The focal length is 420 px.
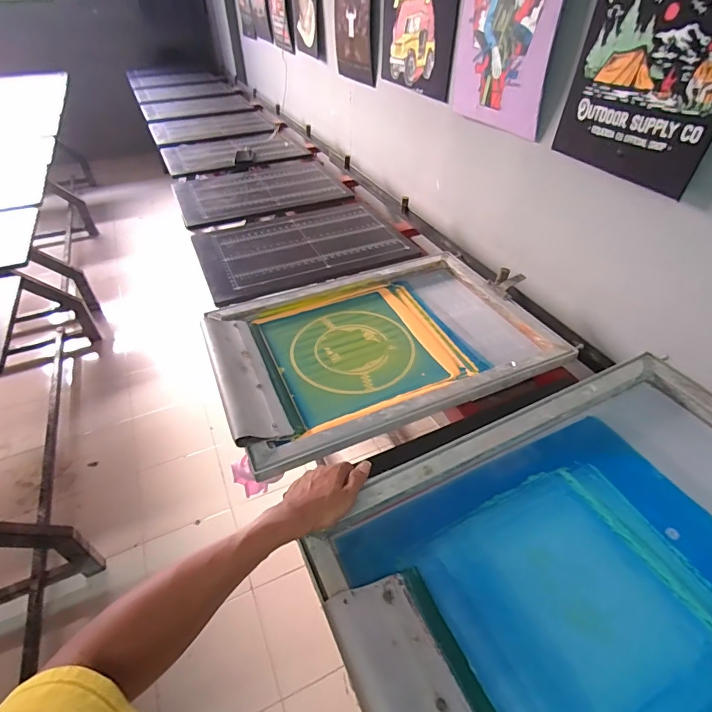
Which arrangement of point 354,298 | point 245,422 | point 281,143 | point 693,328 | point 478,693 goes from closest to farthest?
1. point 478,693
2. point 245,422
3. point 693,328
4. point 354,298
5. point 281,143

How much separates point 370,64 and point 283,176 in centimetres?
47.6

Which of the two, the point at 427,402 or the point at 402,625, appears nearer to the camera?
the point at 402,625

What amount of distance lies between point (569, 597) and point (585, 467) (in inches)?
7.15

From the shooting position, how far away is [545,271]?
1.03 metres

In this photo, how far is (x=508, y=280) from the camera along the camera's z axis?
1.01 meters

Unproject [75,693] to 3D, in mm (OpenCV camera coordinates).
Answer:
(-196, 236, 294)

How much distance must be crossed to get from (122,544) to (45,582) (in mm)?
210

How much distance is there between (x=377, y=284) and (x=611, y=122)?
0.56m

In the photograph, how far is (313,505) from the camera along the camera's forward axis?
1.628 feet

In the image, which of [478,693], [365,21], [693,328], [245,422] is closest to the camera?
[478,693]

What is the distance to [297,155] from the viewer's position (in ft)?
5.82

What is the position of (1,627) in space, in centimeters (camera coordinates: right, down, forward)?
(-100.3, 77.0, 119.2)

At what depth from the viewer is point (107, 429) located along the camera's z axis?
169.9 centimetres

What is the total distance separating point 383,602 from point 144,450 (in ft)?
4.80

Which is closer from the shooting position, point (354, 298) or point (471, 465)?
point (471, 465)

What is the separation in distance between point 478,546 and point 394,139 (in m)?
1.39

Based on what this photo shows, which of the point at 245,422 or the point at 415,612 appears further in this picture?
the point at 245,422

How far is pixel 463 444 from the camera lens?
613mm

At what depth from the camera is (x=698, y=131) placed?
65.2 centimetres

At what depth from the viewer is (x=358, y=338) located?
0.92m

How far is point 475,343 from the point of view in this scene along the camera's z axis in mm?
893

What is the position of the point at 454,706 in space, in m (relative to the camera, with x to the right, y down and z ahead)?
(0.094, 0.335, 0.402)
